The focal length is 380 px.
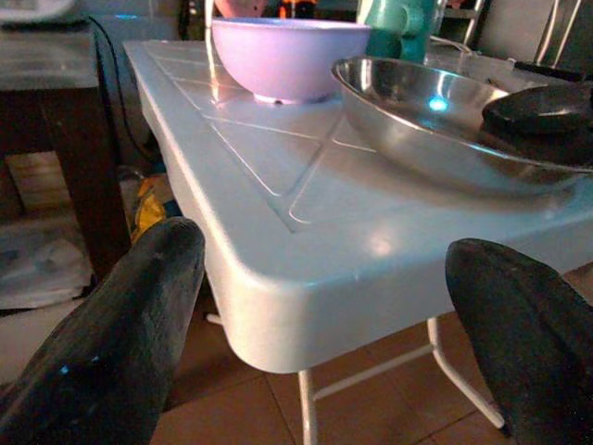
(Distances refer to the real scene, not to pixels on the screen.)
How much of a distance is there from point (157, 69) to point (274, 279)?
1.362 ft

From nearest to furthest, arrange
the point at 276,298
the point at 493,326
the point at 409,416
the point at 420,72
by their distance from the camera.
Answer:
the point at 493,326 < the point at 276,298 < the point at 420,72 < the point at 409,416

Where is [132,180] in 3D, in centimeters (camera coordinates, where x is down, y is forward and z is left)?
(-10.2, 93.2, 41.0)

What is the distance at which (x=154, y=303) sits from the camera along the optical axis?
2.68 inches

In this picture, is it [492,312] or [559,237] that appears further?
[559,237]

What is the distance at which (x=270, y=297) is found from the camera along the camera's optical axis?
0.434 feet

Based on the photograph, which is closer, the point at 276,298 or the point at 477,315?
the point at 477,315

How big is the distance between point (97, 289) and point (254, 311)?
7.5 cm

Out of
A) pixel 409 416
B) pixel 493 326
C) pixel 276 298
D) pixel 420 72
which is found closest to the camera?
pixel 493 326

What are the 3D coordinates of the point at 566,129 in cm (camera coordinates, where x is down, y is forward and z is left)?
(-5.9, 23.8, -17.1)

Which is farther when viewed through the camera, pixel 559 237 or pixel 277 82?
pixel 277 82

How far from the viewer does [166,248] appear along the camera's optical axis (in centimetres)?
8.0

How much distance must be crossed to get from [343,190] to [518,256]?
11.4 cm

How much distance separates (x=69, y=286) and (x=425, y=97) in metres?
0.78

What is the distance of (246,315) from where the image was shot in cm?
14.1

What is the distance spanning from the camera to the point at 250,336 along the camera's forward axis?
0.14 metres

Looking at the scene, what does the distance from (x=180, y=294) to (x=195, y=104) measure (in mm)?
280

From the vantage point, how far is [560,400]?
61 millimetres

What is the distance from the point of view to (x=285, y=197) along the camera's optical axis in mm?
184

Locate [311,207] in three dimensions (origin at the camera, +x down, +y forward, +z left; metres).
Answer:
(-0.007, 0.176, -0.006)

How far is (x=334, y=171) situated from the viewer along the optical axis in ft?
0.70

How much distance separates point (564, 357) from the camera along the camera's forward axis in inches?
2.37

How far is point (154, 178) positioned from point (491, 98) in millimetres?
726
